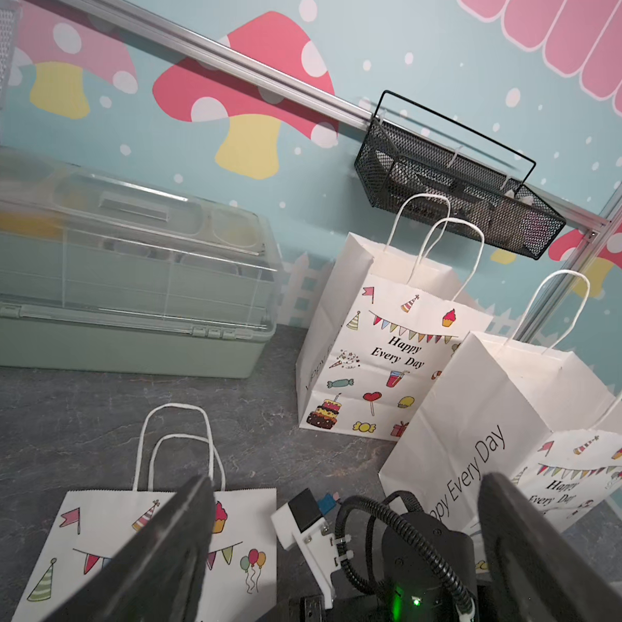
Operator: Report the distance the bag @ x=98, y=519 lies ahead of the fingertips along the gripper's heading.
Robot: 16.8 cm
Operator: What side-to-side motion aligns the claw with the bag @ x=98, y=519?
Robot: 25.6 cm left
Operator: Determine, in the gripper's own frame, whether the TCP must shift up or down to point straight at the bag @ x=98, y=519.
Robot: down
